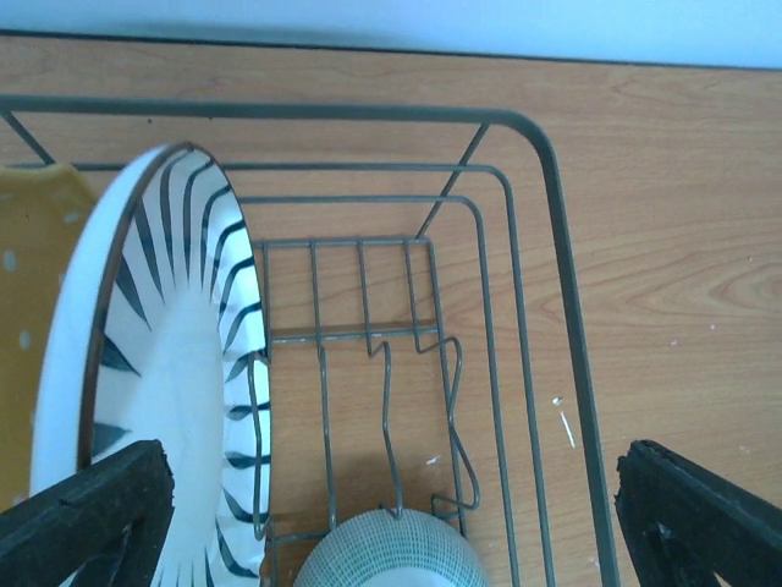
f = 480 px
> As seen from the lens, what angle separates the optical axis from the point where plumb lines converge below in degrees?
Approx. 16°.
